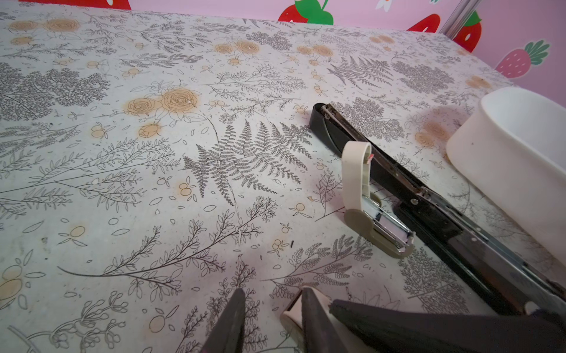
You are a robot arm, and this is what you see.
Operator: Is the separation between the spot at (383, 244) and the camera under 0.12 m?
1) Yes
2) No
Robot: 2
Operator: For this image, determine the depth of the spot at (60, 36).
1) 0.484 m
2) 0.268 m
Robot: 2
Operator: Depth difference? the spot at (88, 225) vs. the spot at (57, 307).
1) 0.013 m
2) 0.028 m
Robot: 2
Operator: Depth reading at the spot at (496, 185)?
1) 0.107 m
2) 0.223 m
3) 0.025 m
4) 0.051 m
Robot: 2
Operator: Tell me the distance from the camera to the spot at (313, 130).
1) 0.166 m
2) 0.112 m
3) 0.076 m
4) 0.245 m
Robot: 4
Operator: Estimate the camera's range to the spot at (285, 166).
1) 0.142 m
2) 0.322 m
3) 0.214 m
Robot: 3
